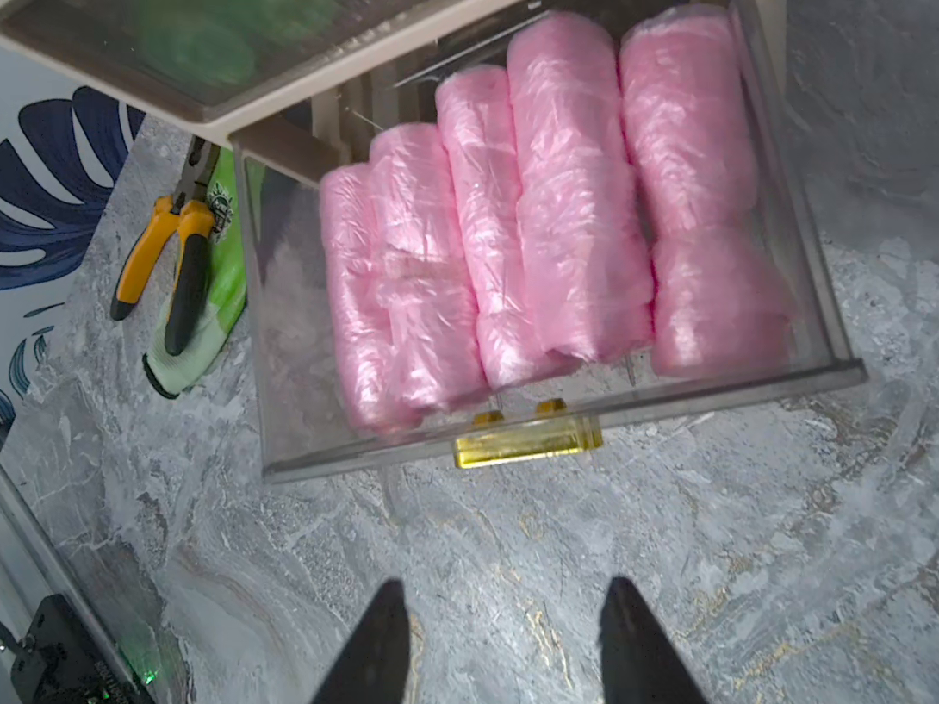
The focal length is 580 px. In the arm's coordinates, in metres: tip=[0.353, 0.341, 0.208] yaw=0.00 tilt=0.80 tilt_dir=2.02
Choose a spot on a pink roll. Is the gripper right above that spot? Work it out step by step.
Pink roll: pixel (475, 98)
Going straight down, the gripper lands at: (683, 504)
Gap right in the picture ≈ -0.042 m
Gap up in the picture ≈ 0.132 m
Picture right, in the arm's axes = (cos(yaw), sin(yaw)) = (cos(0.00), sin(0.00)) = (1.000, 0.000)
Picture up, in the arm's axes = (-sin(yaw), cos(yaw)) = (0.000, 1.000)
Move = gap right × picture right + gap up × picture up = -0.042 × (1.000, 0.000) + 0.132 × (0.000, 1.000) = (-0.042, 0.132) m
Target = tip + move = (0.353, 0.341) + (-0.042, 0.132) = (0.311, 0.473) m
Length of the move = √((-0.042)² + 0.132²) = 0.139 m
Lined up (within 0.02 m)? 0.139 ≥ 0.02, so no
